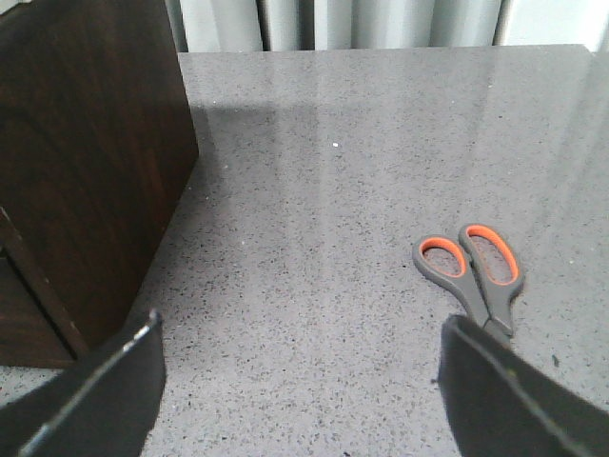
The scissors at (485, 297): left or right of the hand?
right

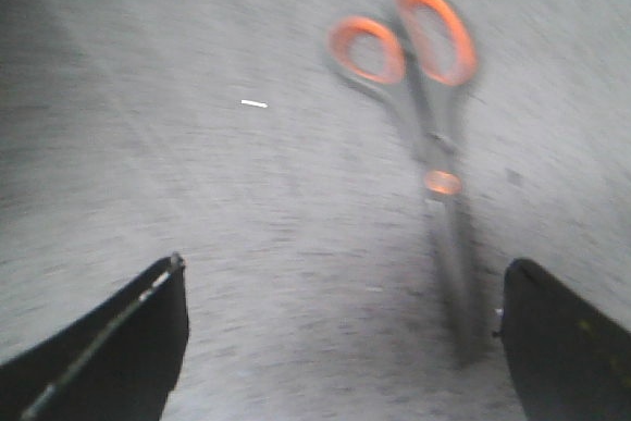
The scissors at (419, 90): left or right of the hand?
right

